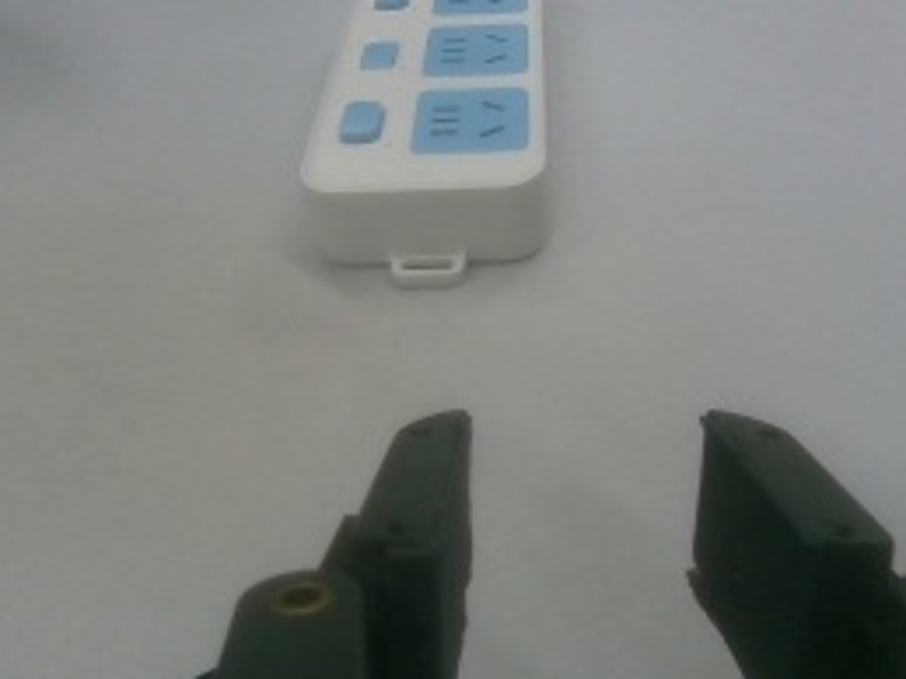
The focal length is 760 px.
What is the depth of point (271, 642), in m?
0.06
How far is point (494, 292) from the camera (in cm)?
22.4
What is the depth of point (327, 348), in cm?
21.3
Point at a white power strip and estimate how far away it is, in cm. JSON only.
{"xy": [428, 159], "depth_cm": 21.7}
